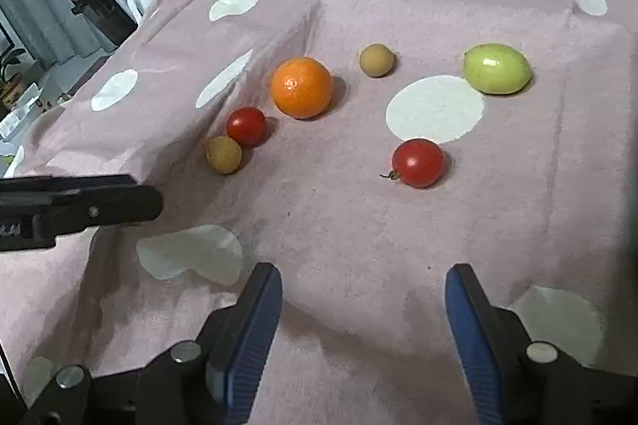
Operator: Moving a pointer rightward across the image, is the lone cherry tomato at (x=418, y=163) reached after the orange at (x=301, y=87)?
Robot: yes
Operator: In the camera image, which way does the gripper travel when it goes straight from the orange at (x=301, y=87) over to the lone cherry tomato at (x=418, y=163): left or right?
Robot: right
Operator: A list of the two items meant to run from right to left was accidentally written left to right. Which item heads that mistaken list, the green fruit at (x=498, y=69) or the tan fruit at (x=224, y=155)?
Robot: the tan fruit
Operator: Would it be a mistake to describe the green fruit at (x=498, y=69) as being to the left of the tan fruit at (x=224, y=155) in this photo?
Robot: yes
